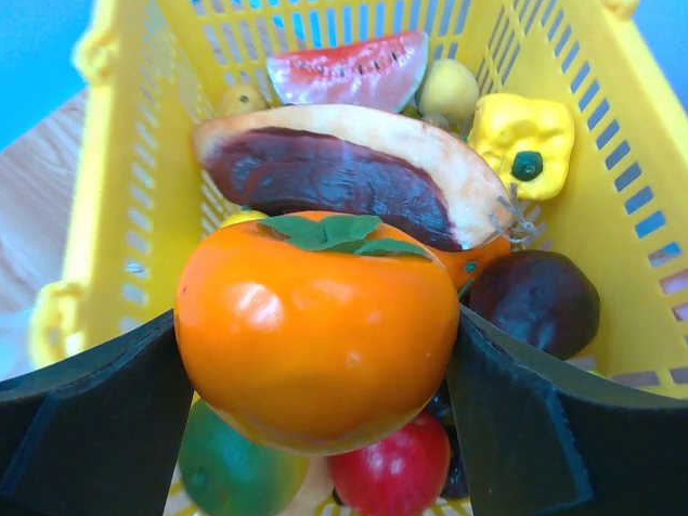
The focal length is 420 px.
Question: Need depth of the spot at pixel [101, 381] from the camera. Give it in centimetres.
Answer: 8.2 centimetres

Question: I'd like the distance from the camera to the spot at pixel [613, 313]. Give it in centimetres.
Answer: 26.4 centimetres

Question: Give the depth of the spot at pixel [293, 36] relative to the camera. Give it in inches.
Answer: 15.1 inches

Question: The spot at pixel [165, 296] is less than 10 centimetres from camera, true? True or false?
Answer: false

